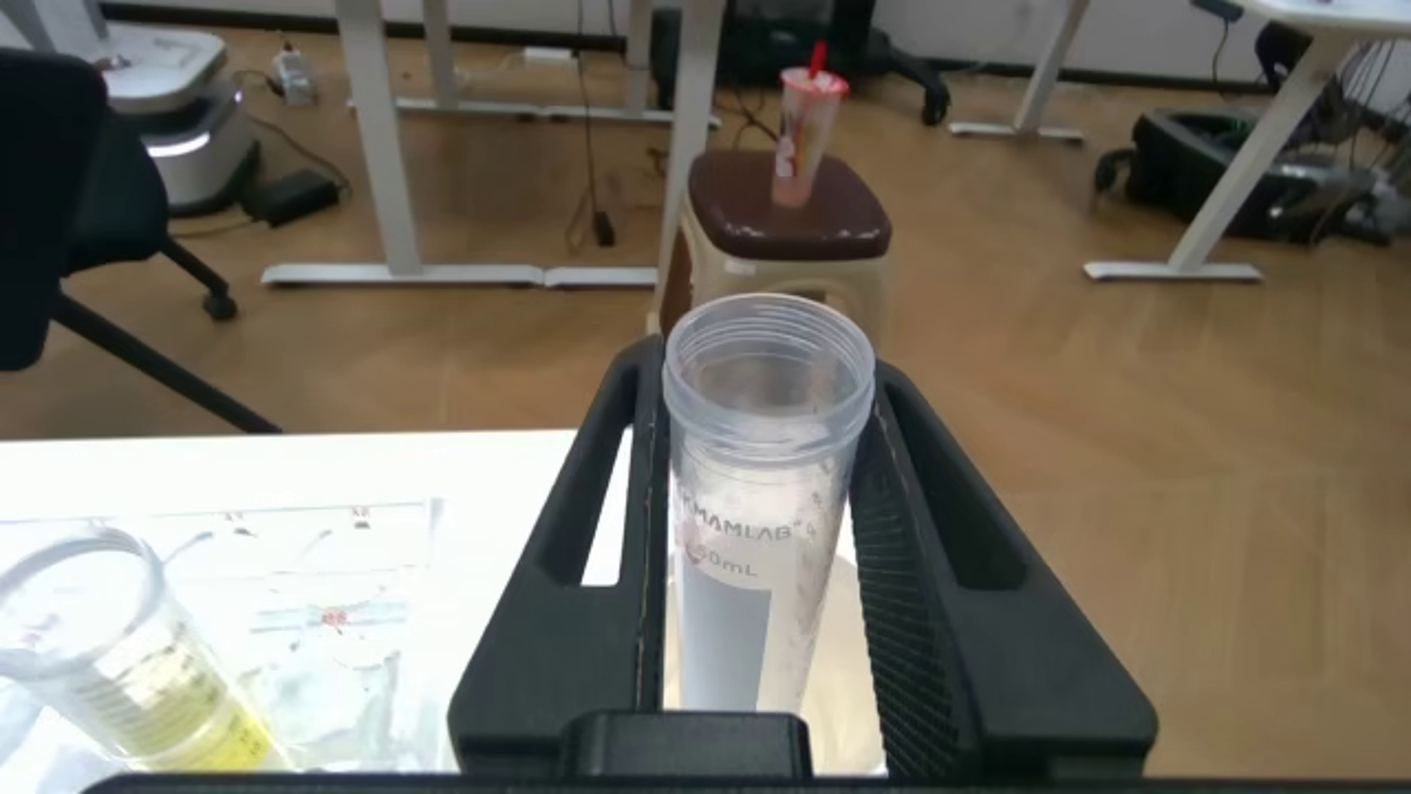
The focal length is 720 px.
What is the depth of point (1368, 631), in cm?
120.1
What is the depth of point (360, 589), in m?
0.217
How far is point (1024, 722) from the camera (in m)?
0.089
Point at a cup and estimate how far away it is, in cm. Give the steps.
Pixel: (816, 91)
Endpoints: (804, 203), (815, 75)
Apparent size = √((815 − 804)² + (203 − 75)²) = 128 px
Real size ≈ 17.5 cm
Depth = focal length × real size / apparent size = 720 × 17.5 / 128 = 98.4 cm
